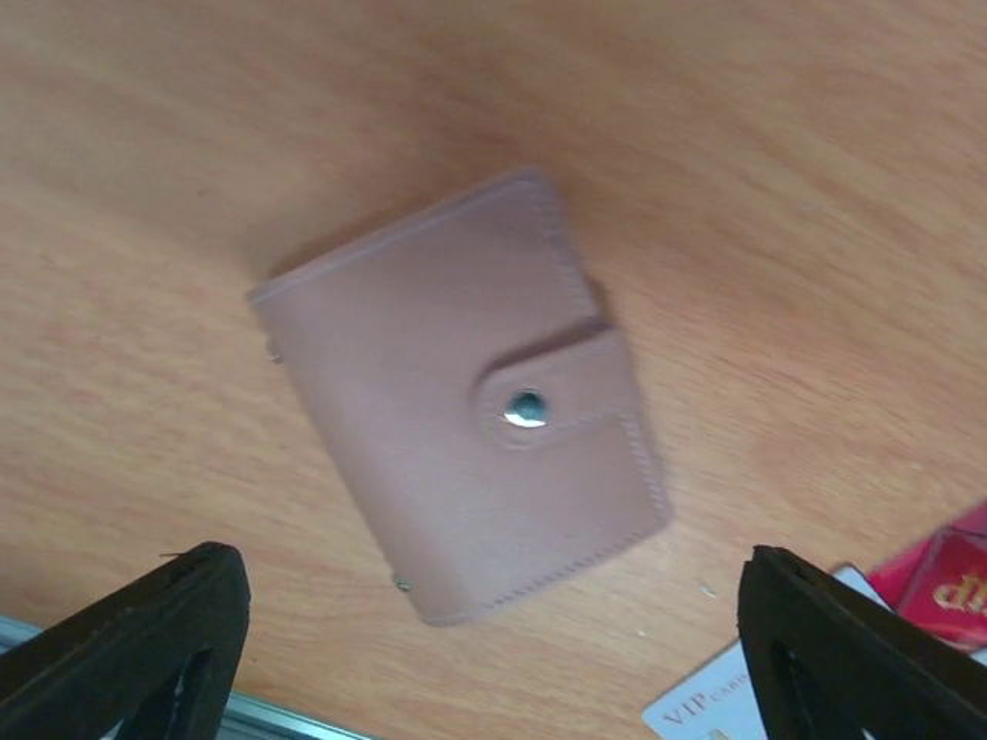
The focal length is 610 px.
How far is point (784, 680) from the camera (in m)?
0.081
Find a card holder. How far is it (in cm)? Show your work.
Position in the image: (460, 370)
Endpoints: (391, 226), (562, 577)
Span in pixels = √((562 - 391)² + (577 - 226)²) = 390 px
Actual span ≈ 10.2 cm
Distance from the camera = focal length × actual span / span in pixels = 610 × 10.2 / 390 = 16.0 cm
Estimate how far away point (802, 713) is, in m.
0.079
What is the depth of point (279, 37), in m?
0.140
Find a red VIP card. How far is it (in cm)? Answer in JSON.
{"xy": [944, 600], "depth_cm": 19.1}
